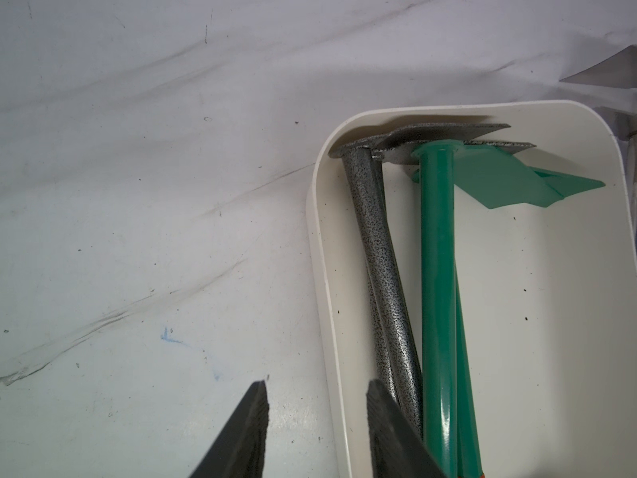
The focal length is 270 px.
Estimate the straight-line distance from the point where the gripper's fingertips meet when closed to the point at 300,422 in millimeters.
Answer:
174

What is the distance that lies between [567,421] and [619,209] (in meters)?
0.208

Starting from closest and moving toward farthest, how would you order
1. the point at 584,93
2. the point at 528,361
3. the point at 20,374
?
the point at 20,374
the point at 528,361
the point at 584,93

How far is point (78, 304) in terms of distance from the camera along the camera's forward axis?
0.664ft

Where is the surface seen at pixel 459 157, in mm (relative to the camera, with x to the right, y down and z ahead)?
(106, -57, 210)

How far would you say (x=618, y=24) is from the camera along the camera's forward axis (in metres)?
0.335

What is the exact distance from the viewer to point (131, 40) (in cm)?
21.8

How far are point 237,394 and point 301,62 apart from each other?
0.285 m

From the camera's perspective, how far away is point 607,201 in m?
0.247

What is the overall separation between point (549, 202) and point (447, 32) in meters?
0.192

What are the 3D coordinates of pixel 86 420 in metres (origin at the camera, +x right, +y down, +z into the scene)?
(-0.183, 0.134, 0.201)

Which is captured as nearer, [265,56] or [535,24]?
[265,56]

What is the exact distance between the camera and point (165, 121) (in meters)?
0.221

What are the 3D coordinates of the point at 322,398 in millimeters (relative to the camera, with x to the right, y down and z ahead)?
(3, 135, 242)

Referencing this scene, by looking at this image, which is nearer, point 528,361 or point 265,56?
point 265,56

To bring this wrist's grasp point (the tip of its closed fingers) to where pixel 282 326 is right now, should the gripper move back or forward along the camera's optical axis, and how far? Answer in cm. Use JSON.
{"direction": "forward", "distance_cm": 14.2}

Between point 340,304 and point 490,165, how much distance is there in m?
0.164

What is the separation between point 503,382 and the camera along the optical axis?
28.2cm

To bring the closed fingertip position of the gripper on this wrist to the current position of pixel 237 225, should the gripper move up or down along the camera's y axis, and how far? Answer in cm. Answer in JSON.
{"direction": "up", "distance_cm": 6.2}

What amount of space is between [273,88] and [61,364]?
10.83 inches

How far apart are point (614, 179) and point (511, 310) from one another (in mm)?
136

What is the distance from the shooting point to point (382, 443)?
0.074 metres

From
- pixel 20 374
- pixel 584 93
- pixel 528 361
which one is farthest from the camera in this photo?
pixel 584 93

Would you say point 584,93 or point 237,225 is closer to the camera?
point 237,225

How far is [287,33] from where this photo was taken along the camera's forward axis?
0.248m

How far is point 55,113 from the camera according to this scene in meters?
0.203

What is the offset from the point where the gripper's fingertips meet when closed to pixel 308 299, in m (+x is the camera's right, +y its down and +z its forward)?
(-0.004, 0.001, 0.148)
